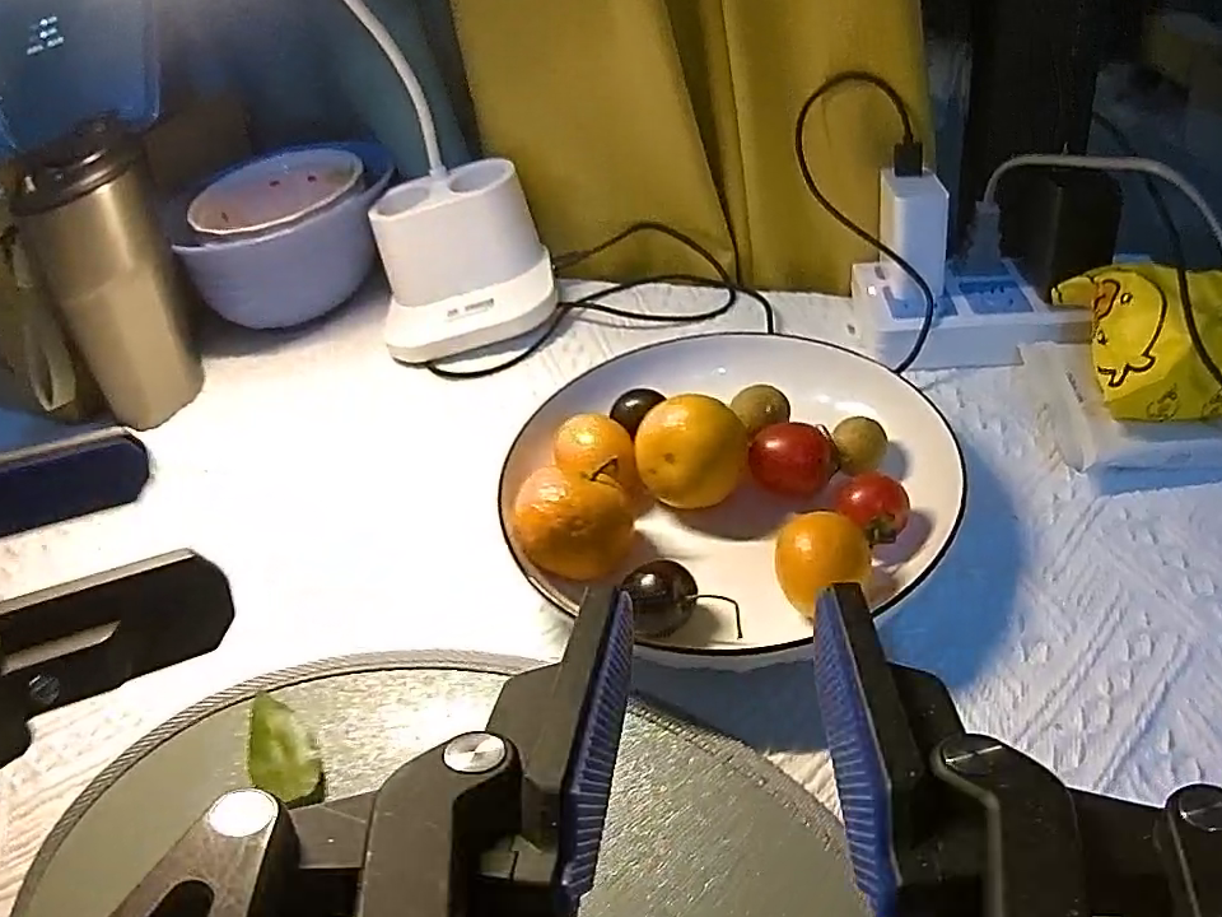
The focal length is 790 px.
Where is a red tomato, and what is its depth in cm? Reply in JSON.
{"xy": [792, 460], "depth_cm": 29.9}
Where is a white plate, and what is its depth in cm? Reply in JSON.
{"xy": [728, 547], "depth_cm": 29.3}
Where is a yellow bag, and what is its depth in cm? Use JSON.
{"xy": [1152, 380], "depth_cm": 29.6}
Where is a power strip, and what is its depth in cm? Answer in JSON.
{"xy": [983, 322], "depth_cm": 37.6}
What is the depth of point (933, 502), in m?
0.285
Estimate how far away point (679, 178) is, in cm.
43.1
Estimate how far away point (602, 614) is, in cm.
11.1
